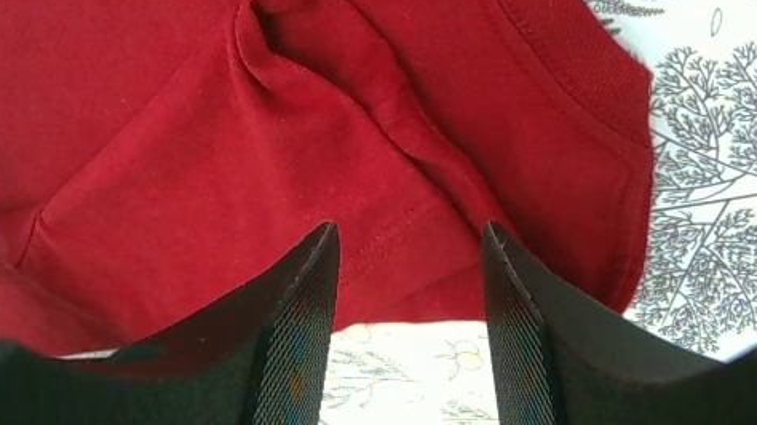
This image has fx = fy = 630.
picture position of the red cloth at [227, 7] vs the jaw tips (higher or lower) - Higher.
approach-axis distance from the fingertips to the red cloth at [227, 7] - 4 in.
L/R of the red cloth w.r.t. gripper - Left.
